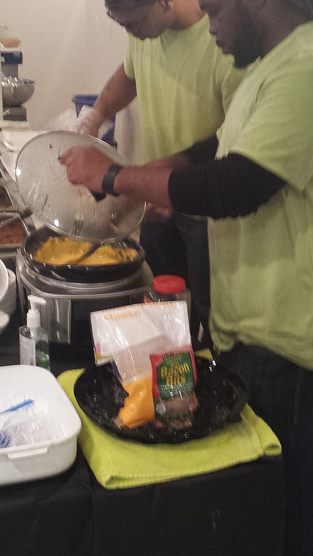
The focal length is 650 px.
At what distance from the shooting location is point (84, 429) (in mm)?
896

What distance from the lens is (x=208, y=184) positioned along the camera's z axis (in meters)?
0.96

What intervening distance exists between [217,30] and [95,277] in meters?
0.48

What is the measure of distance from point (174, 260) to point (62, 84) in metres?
0.87

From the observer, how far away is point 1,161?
2009 mm

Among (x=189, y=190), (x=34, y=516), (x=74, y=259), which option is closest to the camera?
(x=34, y=516)

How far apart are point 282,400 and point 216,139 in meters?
0.50

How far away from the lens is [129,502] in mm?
831

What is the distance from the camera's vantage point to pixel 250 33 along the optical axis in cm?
104

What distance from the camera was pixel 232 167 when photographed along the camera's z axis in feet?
3.07

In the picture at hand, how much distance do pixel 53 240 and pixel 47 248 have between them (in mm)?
28

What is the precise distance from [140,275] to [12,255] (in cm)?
32

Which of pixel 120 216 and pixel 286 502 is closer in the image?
pixel 286 502

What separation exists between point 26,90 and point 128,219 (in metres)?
1.01

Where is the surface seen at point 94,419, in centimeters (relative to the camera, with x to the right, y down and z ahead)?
(-8, 19, 89)

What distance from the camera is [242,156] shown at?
0.93 metres

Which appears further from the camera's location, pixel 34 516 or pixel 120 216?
pixel 120 216

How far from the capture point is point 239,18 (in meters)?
1.05

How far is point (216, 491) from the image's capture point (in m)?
0.87

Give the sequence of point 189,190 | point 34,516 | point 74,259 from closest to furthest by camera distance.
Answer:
point 34,516
point 189,190
point 74,259

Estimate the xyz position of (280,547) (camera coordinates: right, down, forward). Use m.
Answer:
(0.18, 0.38, 0.95)

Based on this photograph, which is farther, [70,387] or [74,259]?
[74,259]

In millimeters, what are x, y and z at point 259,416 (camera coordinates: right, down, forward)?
(161, 215, 1033)
